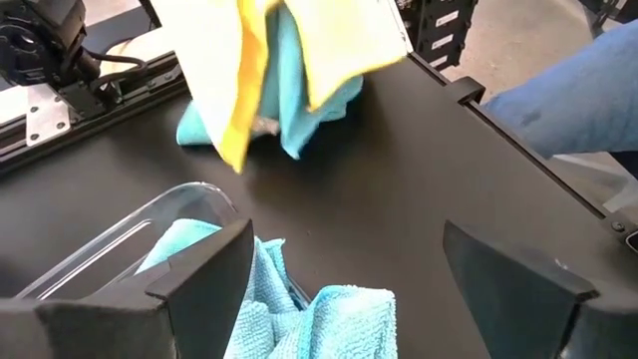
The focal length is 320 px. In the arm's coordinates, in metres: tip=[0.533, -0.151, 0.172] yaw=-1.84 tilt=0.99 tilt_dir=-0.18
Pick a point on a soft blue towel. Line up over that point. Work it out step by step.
Soft blue towel: at (342, 327)
Where the gripper would land: (365, 336)
Gap right in the picture ≈ -0.008 m
Gap up in the picture ≈ -0.017 m (measured parallel to the ground, though from here the point appears above the landing spot)
Picture right, in the arm's axes = (cos(yaw), sin(yaw)) = (cos(-1.84), sin(-1.84)) = (-0.266, -0.964)
Picture up, in the arm's axes = (-sin(yaw), cos(yaw)) = (0.964, -0.266)
Move = gap right · picture right + gap up · picture up = -0.008 · (-0.266, -0.964) + (-0.017) · (0.964, -0.266) = (-0.014, 0.012) m
Goal = tip + move = (0.533, -0.151) + (-0.014, 0.012) = (0.519, -0.139) m
Distance to move = √((-0.014)² + 0.012²) = 0.018 m
Lined up before moving (within 0.02 m)? 0.018 < 0.02, so yes
